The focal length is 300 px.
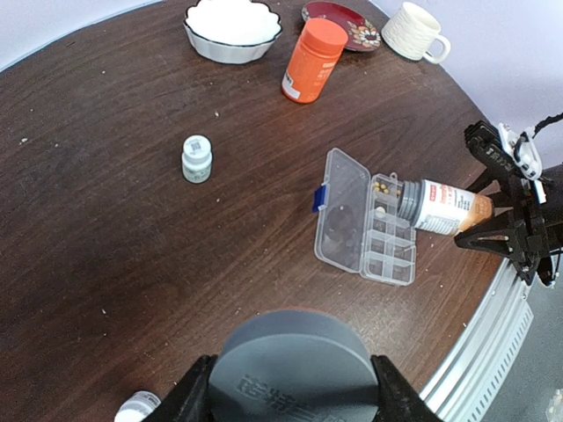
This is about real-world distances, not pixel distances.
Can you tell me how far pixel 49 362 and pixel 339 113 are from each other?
1.492 feet

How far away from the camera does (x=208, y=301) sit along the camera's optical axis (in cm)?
26.4

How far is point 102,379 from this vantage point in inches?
8.22

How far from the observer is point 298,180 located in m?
0.334

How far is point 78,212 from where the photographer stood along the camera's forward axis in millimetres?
252

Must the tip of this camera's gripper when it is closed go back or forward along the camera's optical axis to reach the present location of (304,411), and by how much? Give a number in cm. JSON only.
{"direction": "back", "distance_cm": 2.1}

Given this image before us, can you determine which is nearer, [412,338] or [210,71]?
[412,338]

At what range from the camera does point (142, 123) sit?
304 millimetres

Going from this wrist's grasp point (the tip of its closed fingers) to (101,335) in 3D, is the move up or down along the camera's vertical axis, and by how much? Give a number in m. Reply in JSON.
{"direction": "down", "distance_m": 0.054}

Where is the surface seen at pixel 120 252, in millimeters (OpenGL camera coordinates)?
(-163, -32, -254)

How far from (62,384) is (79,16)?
20.50 inches

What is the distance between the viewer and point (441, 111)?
0.471 metres

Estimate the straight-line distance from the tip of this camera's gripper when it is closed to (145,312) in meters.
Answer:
0.204

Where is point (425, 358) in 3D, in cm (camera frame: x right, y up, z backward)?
(16.2, -16.5, -30.3)

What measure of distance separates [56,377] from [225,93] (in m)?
0.374

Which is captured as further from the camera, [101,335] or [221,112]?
[221,112]

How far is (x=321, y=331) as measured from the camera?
7.4cm

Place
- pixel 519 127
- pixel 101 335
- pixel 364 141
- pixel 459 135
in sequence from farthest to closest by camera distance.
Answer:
pixel 519 127, pixel 459 135, pixel 364 141, pixel 101 335

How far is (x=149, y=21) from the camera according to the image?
0.363 metres

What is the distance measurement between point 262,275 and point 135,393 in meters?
0.170

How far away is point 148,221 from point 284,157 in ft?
0.549

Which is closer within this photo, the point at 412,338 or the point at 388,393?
the point at 388,393

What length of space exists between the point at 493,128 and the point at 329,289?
222 mm

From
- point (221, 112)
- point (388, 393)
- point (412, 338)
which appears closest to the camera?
point (388, 393)

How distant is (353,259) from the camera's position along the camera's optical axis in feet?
0.999

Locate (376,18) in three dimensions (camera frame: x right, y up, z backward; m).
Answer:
(0.194, 0.447, -0.537)

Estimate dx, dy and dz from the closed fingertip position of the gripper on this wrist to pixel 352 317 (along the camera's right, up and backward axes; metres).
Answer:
(0.065, -0.050, -0.204)
